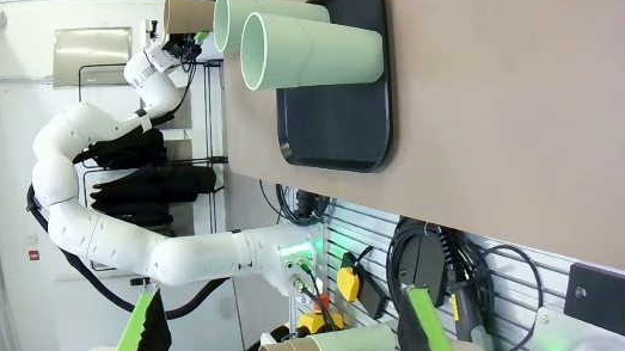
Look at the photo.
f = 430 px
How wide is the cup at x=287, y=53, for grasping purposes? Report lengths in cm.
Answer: 7.4 cm wide.
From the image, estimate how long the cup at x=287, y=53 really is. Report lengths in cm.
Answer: 17.1 cm or so.
